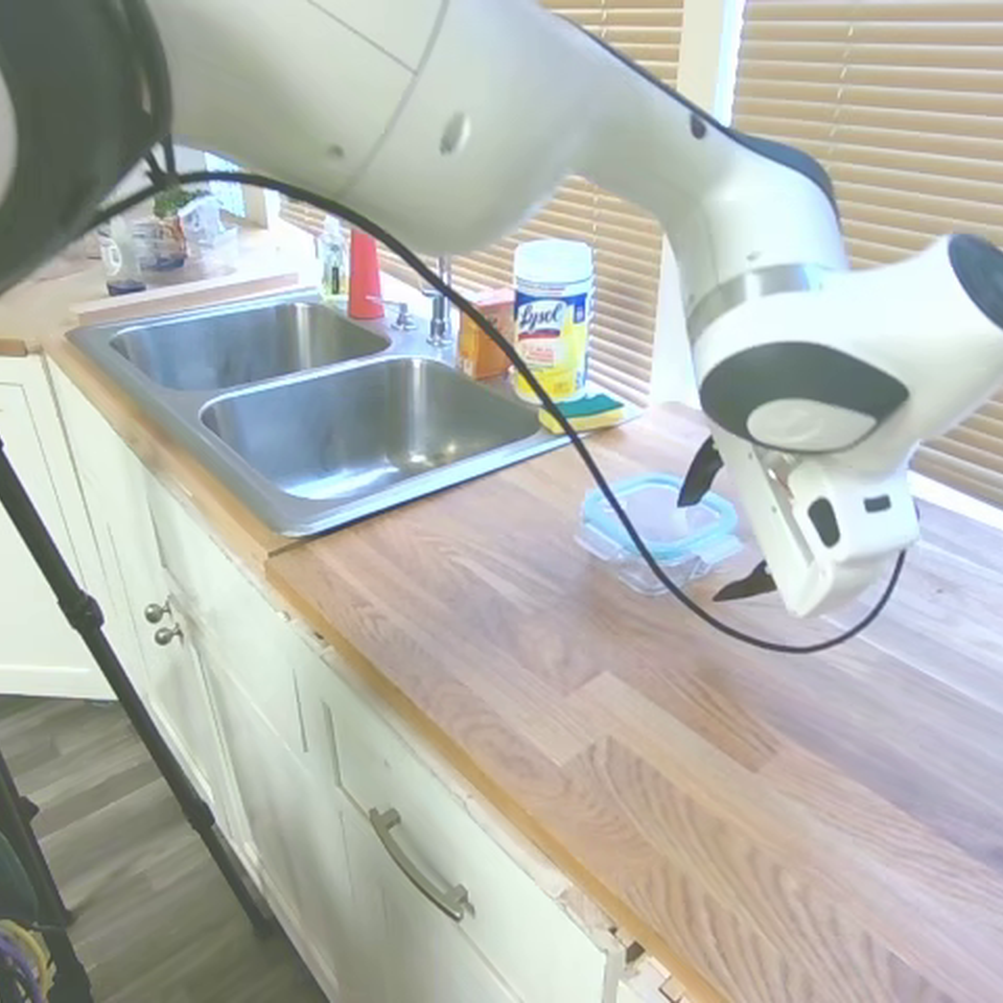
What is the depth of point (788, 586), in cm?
58.8
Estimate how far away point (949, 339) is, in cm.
41.2
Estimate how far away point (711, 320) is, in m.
0.45
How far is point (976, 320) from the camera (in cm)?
40.5
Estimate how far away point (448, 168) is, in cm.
29.2
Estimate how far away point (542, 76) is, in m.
0.30
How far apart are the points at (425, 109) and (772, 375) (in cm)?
22.3
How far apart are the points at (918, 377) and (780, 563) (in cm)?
19.9
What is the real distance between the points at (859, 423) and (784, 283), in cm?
8.3
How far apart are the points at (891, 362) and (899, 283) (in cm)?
4.0
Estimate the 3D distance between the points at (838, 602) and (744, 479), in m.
0.12
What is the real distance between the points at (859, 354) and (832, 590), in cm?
18.3
